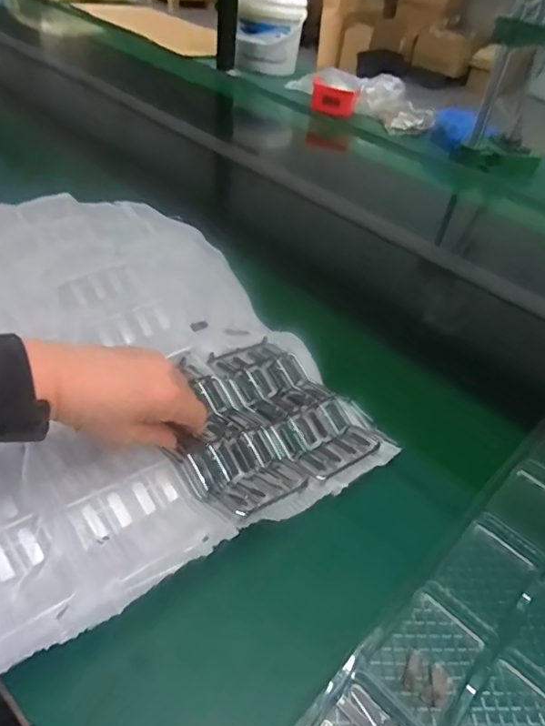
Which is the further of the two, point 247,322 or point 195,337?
point 247,322

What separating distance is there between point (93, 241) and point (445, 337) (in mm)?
1203

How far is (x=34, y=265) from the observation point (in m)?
0.624

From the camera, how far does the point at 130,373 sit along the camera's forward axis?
0.352 metres

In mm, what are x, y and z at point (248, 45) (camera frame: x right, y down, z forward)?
(-74, -1051, 1797)

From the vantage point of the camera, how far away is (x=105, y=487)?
1.320ft

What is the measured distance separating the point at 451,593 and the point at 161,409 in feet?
0.911

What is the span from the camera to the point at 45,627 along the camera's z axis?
1.037 feet

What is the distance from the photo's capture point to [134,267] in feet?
1.994

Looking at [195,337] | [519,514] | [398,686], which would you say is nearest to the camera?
[398,686]

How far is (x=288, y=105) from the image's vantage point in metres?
1.795

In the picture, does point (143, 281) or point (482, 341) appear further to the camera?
point (482, 341)

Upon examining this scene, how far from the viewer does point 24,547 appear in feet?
1.183

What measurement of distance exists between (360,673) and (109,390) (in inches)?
10.46

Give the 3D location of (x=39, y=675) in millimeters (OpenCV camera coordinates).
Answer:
(-155, 208, 337)

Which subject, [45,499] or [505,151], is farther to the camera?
[505,151]

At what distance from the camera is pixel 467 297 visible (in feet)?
4.923

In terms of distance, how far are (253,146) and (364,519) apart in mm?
1754

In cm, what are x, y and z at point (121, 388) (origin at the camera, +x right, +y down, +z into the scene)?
(-9.9, 1.7, 34.5)

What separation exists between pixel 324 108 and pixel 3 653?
4.929ft

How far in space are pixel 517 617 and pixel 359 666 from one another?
0.476 ft

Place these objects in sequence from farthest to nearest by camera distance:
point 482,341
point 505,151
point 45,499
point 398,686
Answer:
point 482,341, point 505,151, point 45,499, point 398,686

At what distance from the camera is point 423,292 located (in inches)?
61.26
